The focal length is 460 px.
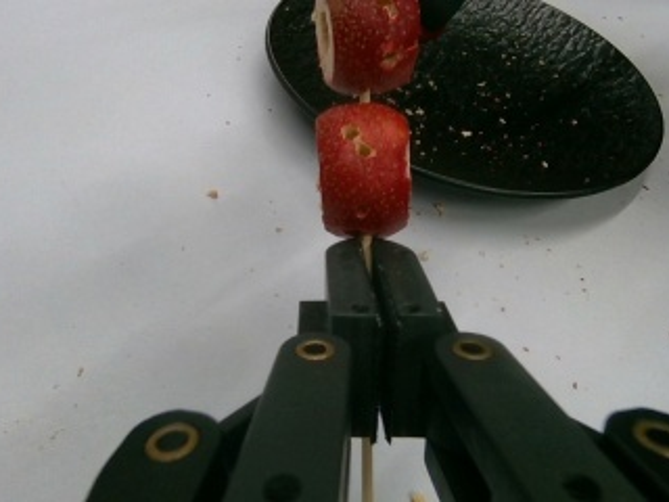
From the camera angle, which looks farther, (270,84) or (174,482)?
(270,84)

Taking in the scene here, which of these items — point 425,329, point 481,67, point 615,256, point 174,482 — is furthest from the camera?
point 481,67

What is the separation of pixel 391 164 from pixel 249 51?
0.205m

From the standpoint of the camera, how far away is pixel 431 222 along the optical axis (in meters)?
0.195

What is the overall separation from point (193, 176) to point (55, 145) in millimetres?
62

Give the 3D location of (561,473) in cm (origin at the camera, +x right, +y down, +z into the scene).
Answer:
(2.4, 2.4, 4.9)

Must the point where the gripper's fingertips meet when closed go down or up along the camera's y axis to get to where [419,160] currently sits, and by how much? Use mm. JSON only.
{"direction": "up", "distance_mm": 45}

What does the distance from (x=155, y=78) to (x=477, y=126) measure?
0.165 metres

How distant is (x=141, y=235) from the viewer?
6.67 inches

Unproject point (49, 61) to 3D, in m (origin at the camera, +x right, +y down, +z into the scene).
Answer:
(-0.146, -0.097, 0.225)

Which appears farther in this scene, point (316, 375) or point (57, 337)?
point (57, 337)

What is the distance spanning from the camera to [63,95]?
0.695ft

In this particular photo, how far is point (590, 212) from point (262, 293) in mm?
158

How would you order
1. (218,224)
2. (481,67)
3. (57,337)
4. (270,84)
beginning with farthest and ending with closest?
(481,67) → (270,84) → (218,224) → (57,337)

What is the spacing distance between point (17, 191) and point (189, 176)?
66 mm

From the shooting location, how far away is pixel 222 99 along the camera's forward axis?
8.90 inches

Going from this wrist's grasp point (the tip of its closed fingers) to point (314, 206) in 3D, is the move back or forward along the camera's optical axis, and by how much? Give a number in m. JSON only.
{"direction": "forward", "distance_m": 0.078}

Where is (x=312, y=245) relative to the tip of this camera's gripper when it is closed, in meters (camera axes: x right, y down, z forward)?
(-0.015, -0.010, 0.064)

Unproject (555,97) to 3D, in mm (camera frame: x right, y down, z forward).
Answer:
(121, -85, 252)

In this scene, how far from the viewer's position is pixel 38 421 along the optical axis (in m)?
0.126

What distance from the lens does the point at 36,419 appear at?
4.95 inches

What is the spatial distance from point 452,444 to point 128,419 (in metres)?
0.100

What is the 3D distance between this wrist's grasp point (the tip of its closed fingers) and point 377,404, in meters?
0.037

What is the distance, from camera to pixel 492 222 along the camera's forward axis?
0.659ft

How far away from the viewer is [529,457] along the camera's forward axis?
0.051 metres

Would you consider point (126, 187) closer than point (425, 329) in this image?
No

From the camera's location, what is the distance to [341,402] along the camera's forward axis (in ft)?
0.198
